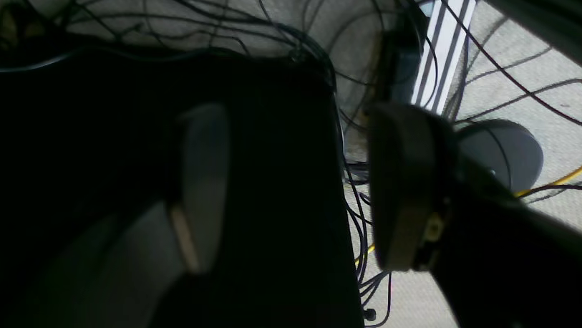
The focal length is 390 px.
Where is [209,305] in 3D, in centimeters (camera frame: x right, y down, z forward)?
(-5.5, 9.5, 26.8)

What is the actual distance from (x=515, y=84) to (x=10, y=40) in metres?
0.865

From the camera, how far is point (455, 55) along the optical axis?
595 millimetres

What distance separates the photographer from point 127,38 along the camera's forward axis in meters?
0.629

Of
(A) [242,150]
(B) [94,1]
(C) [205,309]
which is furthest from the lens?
(B) [94,1]

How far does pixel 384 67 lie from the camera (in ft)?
1.994

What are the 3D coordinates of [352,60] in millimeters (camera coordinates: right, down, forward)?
(102, -170, 630)

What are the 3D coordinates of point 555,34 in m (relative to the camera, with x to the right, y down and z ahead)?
(0.194, -0.095, 0.272)

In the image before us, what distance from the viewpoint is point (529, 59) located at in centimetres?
64.8

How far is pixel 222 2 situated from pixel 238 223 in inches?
15.71

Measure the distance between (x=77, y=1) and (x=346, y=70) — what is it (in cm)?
43.3

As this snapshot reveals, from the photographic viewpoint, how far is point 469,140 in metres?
0.726

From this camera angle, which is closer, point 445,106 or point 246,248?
point 246,248

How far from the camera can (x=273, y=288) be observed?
0.283 meters

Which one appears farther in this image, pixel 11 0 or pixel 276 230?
pixel 11 0

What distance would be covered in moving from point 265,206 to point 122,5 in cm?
44.9

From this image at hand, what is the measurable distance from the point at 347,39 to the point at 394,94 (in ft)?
0.378

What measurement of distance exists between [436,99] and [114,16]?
532mm

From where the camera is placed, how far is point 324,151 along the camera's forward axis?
1.397 feet

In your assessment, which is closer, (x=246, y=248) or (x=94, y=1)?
(x=246, y=248)

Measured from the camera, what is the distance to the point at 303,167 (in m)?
0.399

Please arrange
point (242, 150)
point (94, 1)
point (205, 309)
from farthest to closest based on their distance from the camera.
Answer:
point (94, 1) → point (242, 150) → point (205, 309)

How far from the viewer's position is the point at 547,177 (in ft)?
2.582
